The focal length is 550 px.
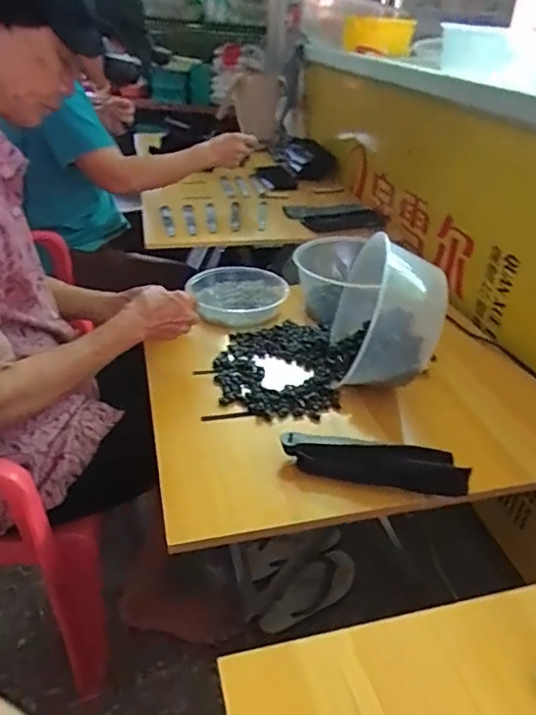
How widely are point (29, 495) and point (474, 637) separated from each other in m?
0.521

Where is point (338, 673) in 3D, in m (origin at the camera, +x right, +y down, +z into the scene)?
(0.055, 0.249, 0.436)

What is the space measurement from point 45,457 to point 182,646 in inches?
20.63

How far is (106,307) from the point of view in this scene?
1.004 metres

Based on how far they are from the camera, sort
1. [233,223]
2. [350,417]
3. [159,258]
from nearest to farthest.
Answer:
[350,417] < [233,223] < [159,258]

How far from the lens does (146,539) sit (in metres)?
1.135

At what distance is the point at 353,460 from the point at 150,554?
0.640m

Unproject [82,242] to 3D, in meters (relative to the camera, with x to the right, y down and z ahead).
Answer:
(-0.484, -0.302, 1.445)

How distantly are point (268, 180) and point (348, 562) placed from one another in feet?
3.843

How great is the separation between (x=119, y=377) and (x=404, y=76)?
36.42 inches

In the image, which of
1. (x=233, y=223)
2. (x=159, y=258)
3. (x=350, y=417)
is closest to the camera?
(x=350, y=417)

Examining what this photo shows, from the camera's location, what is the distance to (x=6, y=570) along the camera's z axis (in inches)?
44.32

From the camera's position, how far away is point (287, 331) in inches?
38.66

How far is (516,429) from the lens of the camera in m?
0.840

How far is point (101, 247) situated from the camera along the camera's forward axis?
4.846 feet

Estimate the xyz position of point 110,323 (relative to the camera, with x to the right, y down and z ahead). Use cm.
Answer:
(-22.0, -4.7, 77.1)

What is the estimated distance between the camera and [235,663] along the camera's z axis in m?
0.441

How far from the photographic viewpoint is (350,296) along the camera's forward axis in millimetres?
934

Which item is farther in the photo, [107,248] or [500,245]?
[107,248]

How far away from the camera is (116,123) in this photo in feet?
5.267

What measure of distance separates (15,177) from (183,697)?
935 millimetres

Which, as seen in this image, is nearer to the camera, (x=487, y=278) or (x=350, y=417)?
(x=350, y=417)

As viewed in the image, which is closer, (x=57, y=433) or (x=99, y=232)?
(x=57, y=433)
